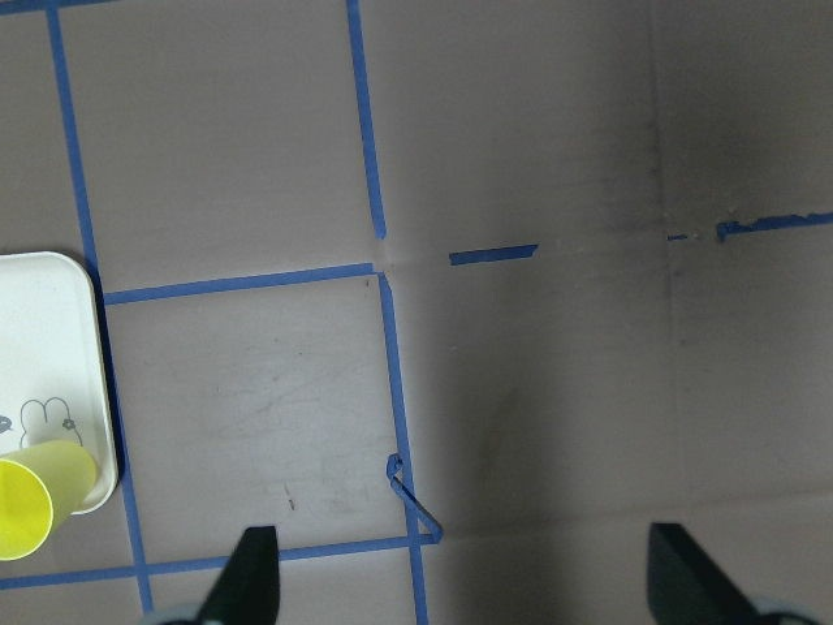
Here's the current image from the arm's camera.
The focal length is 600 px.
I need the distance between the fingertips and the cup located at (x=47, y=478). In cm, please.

40.6 cm.

